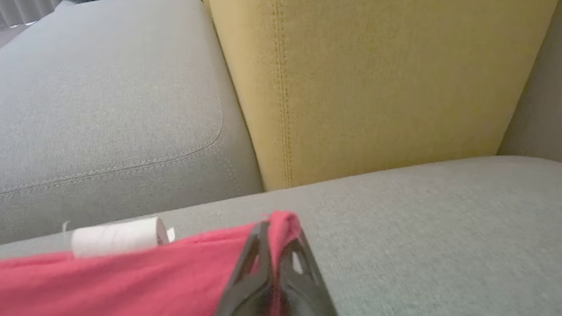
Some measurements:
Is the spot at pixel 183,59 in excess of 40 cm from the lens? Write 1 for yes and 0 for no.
1
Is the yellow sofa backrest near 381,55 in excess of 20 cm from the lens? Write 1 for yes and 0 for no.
1
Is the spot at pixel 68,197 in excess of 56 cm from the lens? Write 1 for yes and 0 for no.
0
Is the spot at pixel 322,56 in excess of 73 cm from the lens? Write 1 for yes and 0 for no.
0
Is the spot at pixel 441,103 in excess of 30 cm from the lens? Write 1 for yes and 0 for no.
1
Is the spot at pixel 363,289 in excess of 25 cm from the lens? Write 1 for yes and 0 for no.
0
